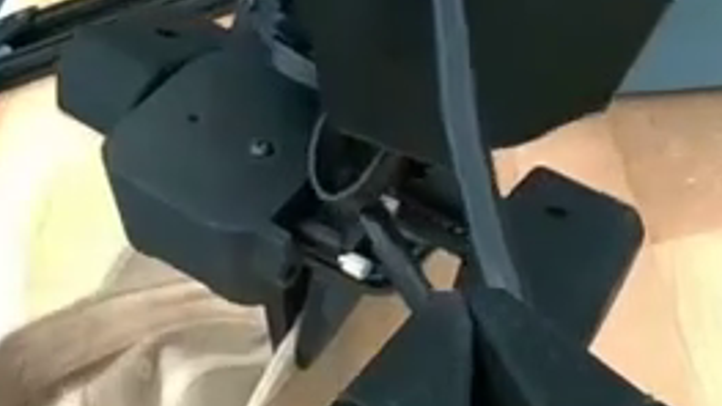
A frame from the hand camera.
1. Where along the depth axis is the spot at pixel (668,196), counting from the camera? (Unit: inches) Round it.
15in
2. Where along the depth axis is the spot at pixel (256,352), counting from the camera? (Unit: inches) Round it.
15in
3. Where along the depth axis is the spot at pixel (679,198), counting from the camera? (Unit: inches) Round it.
15in
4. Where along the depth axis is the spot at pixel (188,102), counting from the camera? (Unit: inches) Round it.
9in
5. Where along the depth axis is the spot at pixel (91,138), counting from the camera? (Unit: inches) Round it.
23in
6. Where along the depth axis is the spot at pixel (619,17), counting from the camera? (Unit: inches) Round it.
6in
